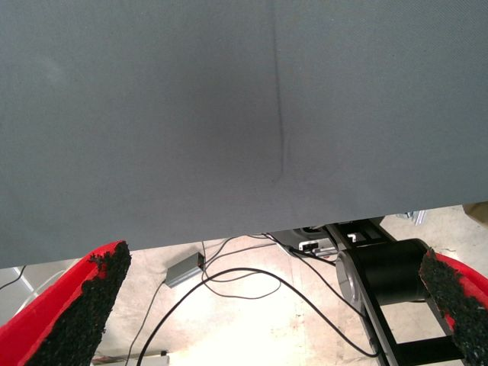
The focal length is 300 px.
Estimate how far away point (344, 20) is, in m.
0.225
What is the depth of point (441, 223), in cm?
157.6
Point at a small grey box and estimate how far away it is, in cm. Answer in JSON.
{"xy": [184, 267], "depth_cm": 152.1}
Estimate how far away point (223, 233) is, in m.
0.323
